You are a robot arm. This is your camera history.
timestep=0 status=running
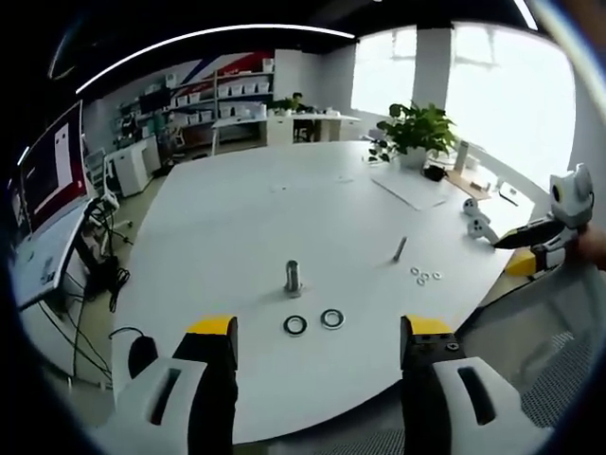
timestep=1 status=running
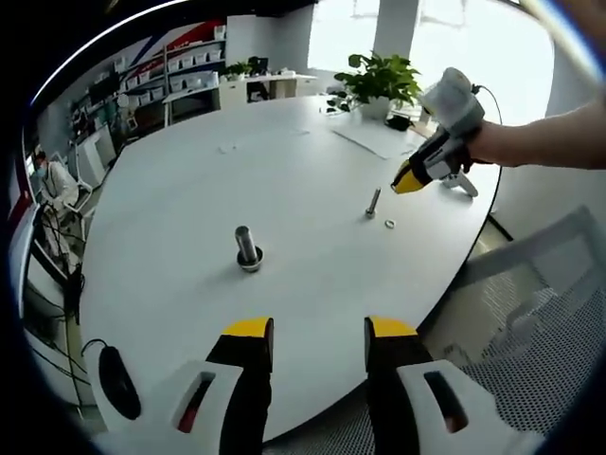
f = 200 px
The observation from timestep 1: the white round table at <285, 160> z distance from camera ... 0.466 metres
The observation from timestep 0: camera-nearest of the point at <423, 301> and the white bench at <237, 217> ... the point at <423, 301>
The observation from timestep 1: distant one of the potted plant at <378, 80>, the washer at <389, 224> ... the potted plant
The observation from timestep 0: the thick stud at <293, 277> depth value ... 0.291 metres
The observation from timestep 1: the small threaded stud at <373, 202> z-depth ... 0.336 metres
